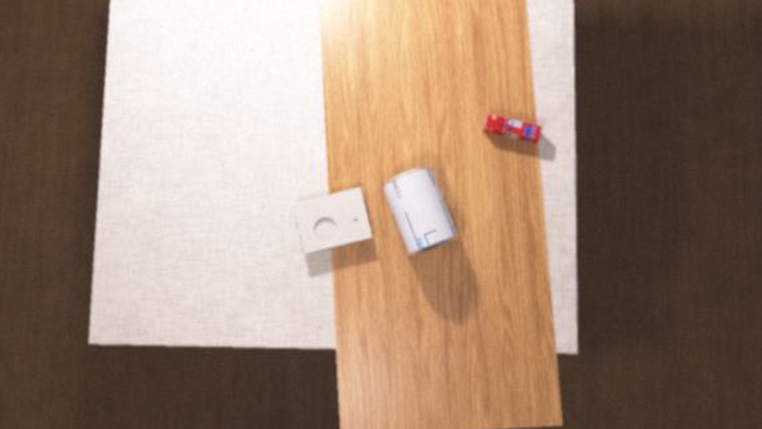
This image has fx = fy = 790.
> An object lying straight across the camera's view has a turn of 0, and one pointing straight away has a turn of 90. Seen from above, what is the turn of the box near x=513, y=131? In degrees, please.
about 14 deg
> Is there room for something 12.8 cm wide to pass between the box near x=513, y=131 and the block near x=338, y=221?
yes
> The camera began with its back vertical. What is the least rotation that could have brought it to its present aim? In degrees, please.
about 84 deg
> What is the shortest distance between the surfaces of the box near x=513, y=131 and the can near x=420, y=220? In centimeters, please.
about 9.8 cm
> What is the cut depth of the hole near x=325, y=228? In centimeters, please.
about 0.5 cm
